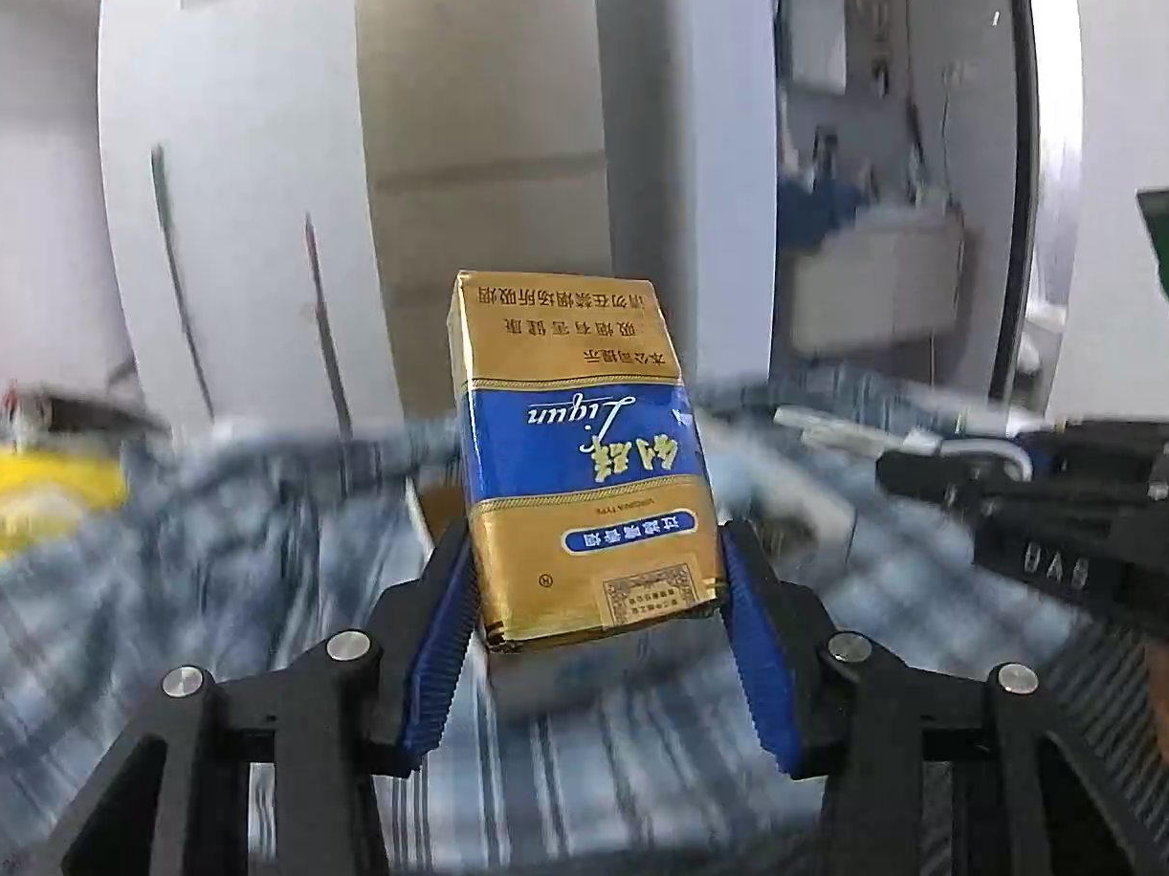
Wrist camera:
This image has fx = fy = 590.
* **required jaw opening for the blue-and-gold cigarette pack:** 5cm
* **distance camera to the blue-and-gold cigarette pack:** 12cm
